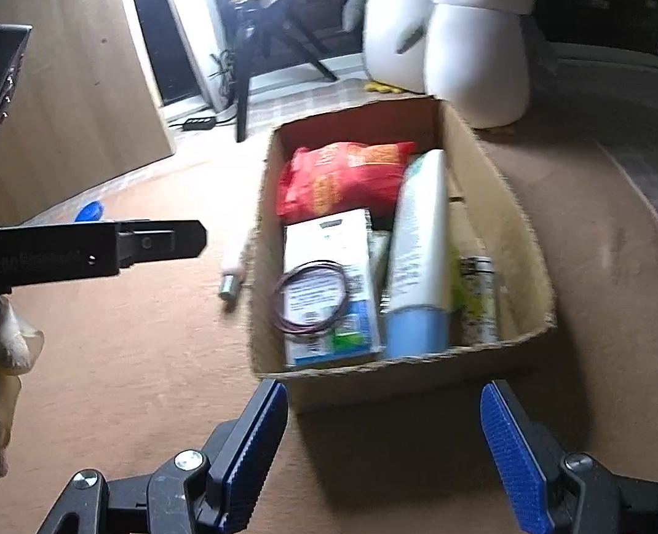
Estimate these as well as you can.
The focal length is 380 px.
What's the camera's distance to the cardboard box near 510,225? If it isn't there, say unknown.
9.3 inches
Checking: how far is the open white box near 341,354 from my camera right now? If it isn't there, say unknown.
unknown
